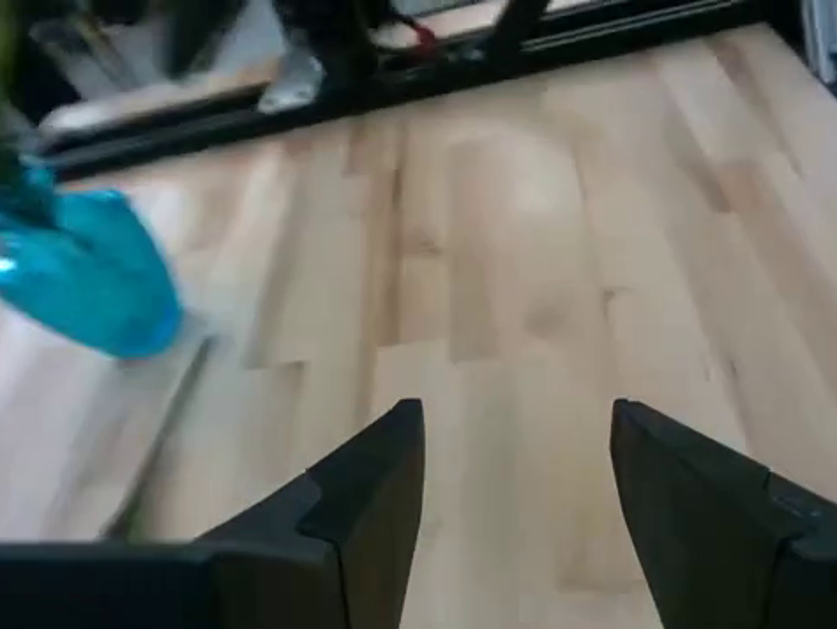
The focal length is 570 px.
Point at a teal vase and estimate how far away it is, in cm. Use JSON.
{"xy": [71, 267], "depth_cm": 32.4}
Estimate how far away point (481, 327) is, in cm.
32.8
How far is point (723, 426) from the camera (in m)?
0.259
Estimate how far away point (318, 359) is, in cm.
34.0
